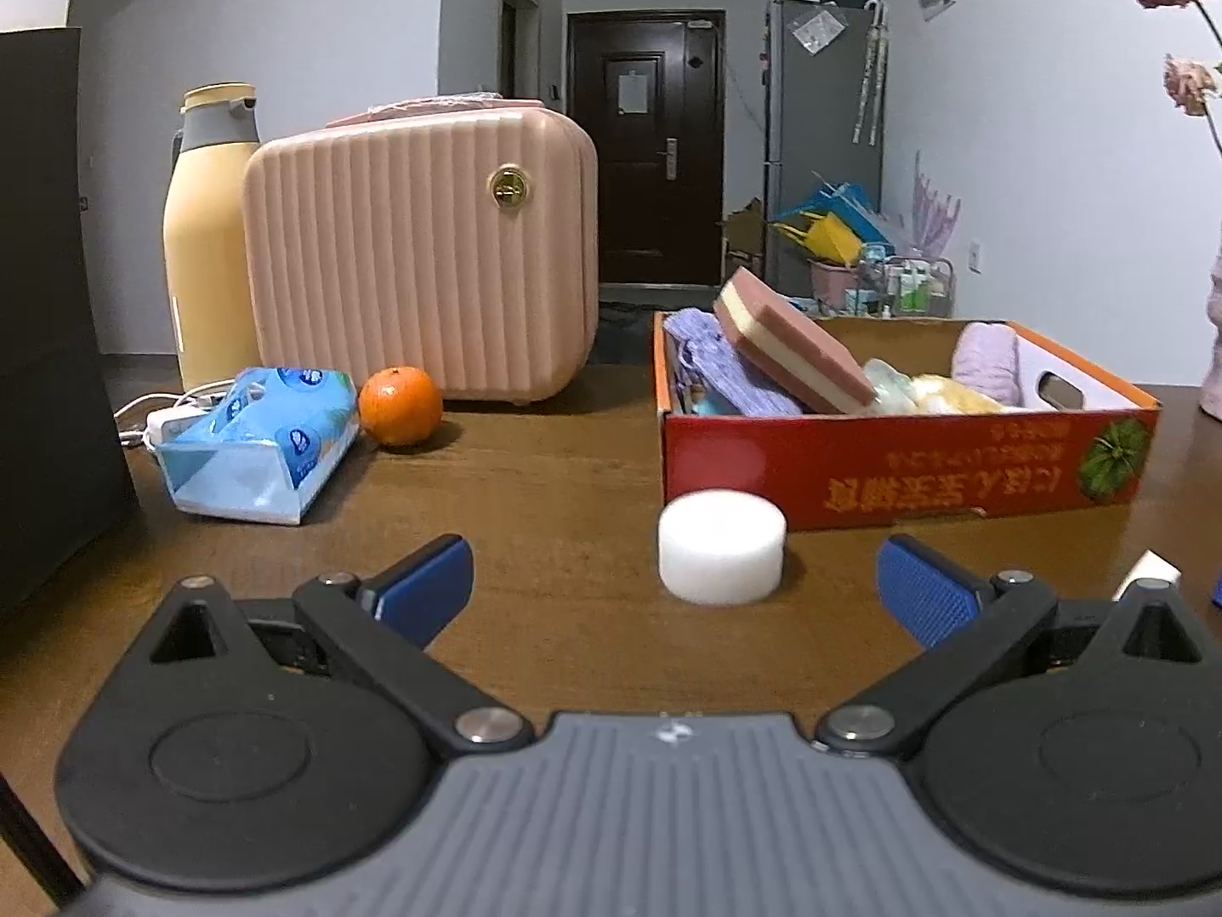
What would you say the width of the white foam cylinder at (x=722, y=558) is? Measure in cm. about 6.0 centimetres
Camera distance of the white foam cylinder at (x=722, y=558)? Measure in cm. about 27.9 centimetres
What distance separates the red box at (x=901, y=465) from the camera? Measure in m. about 0.331 metres
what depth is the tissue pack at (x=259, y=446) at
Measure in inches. about 12.3 inches
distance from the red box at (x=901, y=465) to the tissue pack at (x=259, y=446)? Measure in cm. about 36.6 centimetres
